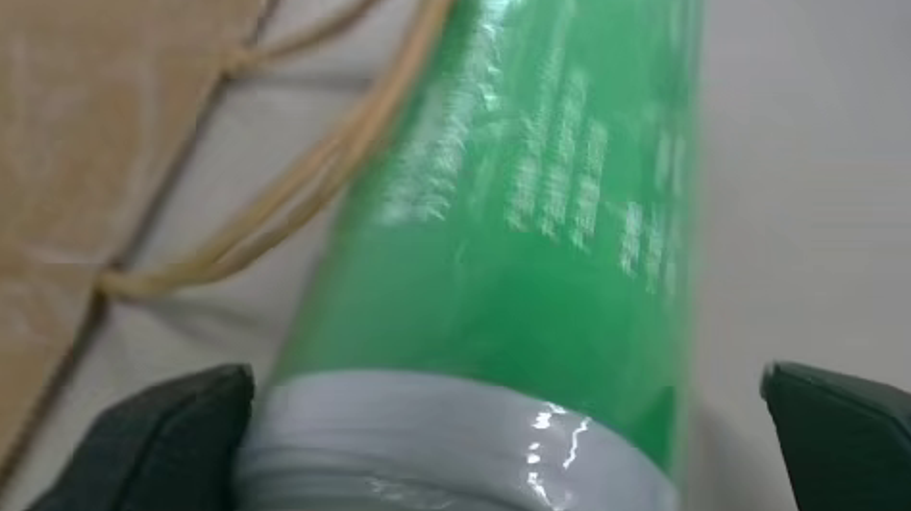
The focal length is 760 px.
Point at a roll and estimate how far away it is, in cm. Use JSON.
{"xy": [462, 456], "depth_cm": 7.2}
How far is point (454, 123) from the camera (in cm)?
9.2
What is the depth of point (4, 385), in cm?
11.1
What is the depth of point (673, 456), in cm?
8.4
